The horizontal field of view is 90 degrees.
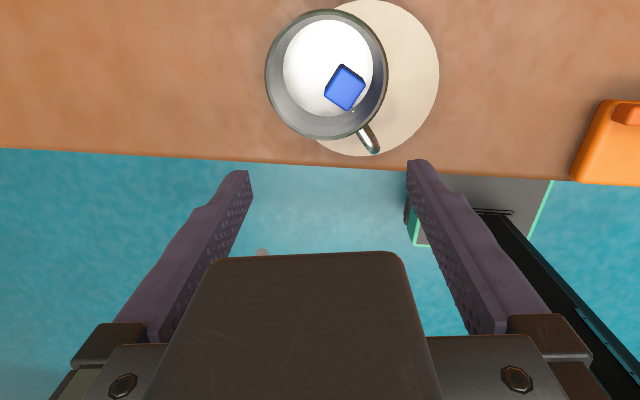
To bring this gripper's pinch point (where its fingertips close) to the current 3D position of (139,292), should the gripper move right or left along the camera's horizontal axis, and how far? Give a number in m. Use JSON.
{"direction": "left", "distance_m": 0.055}

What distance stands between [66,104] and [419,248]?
1336 millimetres

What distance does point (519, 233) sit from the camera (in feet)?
3.118

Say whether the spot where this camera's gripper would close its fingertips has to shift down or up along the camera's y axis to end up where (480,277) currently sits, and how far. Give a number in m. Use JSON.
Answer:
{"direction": "down", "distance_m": 0.032}

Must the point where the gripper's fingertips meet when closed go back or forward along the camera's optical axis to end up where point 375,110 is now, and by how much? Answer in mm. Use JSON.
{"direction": "forward", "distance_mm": 99}

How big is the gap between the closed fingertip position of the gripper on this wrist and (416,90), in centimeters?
20.9

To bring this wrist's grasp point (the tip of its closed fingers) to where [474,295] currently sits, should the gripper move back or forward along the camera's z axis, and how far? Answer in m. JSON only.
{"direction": "back", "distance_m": 0.083}

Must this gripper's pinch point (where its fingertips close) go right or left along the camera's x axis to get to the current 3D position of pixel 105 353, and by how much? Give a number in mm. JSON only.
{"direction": "left", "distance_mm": 52}

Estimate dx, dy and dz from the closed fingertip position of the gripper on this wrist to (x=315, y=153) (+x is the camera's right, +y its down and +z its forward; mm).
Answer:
(-9, -44, 210)

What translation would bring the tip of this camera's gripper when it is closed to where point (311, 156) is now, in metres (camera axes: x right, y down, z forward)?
(-0.014, -0.041, 0.212)

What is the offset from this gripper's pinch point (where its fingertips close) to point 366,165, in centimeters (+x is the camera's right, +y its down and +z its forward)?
(5.2, -3.0, 21.5)

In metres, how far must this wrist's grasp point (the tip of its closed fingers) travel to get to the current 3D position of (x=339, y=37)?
0.195

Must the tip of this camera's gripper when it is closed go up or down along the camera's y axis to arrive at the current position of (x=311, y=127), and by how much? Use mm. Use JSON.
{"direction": "up", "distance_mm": 56}

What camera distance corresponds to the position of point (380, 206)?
4.408 feet

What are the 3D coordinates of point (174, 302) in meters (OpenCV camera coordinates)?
(-0.040, 0.028, 0.089)

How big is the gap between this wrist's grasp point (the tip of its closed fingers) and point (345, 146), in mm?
196

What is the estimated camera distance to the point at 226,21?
318mm

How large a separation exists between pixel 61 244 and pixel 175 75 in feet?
5.299

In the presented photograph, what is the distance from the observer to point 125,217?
142.5 cm

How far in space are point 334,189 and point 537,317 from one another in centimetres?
124.5
